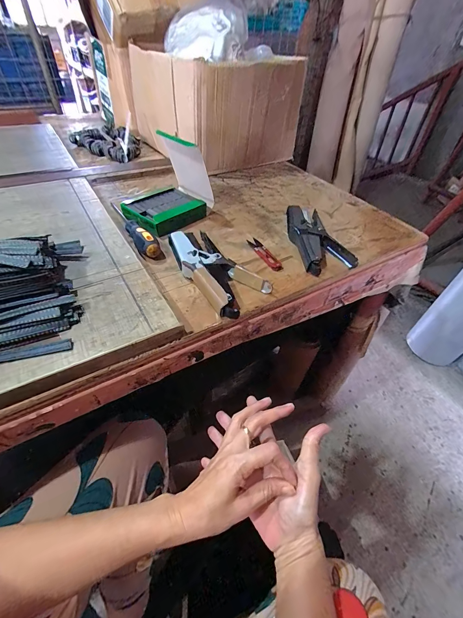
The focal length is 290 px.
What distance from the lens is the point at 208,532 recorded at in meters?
0.273

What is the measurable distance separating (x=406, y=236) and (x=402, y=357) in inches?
38.84

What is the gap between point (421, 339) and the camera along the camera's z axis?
1366 millimetres

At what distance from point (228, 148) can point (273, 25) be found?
143.9 cm

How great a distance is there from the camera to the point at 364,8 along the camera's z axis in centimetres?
148.8

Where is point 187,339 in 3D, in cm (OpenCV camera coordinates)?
(-5.7, 4.0, 36.9)

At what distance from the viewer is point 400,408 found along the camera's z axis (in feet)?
3.922

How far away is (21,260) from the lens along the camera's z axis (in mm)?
329

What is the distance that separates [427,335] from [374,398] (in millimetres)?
420

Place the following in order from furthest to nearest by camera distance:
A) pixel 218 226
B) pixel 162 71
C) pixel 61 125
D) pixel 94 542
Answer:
pixel 61 125 → pixel 162 71 → pixel 218 226 → pixel 94 542

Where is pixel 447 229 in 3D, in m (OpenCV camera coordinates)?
(1.149, -0.419, 1.520)

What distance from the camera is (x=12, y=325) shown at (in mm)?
313

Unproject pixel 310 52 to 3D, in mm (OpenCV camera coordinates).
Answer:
(446, -1439, 1608)

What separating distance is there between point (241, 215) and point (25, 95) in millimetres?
1999

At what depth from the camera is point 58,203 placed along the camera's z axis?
0.557m

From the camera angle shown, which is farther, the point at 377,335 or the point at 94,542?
the point at 377,335

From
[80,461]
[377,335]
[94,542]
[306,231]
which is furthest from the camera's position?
[377,335]

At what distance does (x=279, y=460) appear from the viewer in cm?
29.5

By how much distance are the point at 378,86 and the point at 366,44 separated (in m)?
0.276

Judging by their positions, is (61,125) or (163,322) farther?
(61,125)

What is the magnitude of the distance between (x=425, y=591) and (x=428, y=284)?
152.3 centimetres

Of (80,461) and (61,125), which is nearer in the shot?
(80,461)

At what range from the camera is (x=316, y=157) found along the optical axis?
6.500 feet
